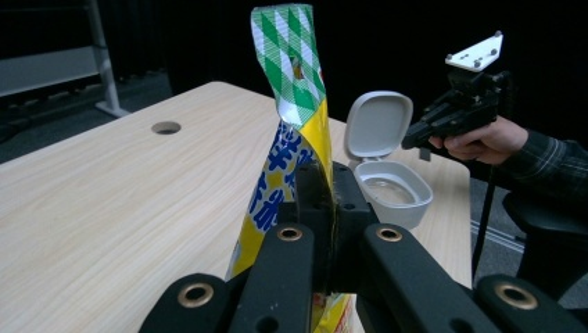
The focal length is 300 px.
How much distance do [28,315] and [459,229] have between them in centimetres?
50.1

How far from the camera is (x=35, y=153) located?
0.431 m

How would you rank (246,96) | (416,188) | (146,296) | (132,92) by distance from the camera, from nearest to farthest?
1. (146,296)
2. (416,188)
3. (246,96)
4. (132,92)

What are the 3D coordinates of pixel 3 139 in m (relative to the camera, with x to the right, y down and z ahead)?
(-1.485, -0.139, 1.529)

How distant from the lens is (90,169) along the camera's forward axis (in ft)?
1.374

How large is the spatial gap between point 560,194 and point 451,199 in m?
0.145

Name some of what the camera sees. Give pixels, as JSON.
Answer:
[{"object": "pouch", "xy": [296, 117]}]

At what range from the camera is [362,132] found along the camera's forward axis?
1.096 feet

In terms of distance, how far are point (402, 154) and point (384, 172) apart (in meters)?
0.255

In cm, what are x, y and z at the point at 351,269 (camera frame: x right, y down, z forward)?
(1.6, 2.8, 8.3)

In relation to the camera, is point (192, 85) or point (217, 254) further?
point (192, 85)

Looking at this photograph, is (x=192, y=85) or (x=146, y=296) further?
(x=192, y=85)

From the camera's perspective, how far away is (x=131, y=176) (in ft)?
1.379

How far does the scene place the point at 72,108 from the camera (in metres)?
1.859

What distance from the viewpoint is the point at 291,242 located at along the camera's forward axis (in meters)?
0.069

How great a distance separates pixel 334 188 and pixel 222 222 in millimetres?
307

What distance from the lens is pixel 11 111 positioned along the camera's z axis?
1.734 metres

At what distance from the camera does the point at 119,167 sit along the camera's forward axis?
433 millimetres
